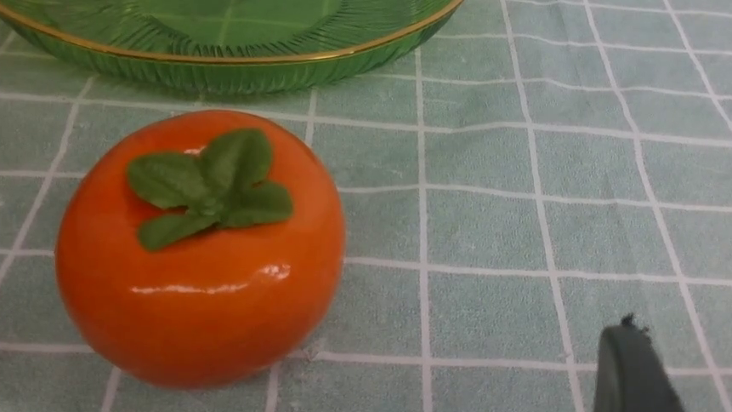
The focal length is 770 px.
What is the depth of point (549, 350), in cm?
25.9
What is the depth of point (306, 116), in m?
0.33
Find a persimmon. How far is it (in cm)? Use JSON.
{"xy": [200, 250], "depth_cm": 20.4}
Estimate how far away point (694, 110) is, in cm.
35.9
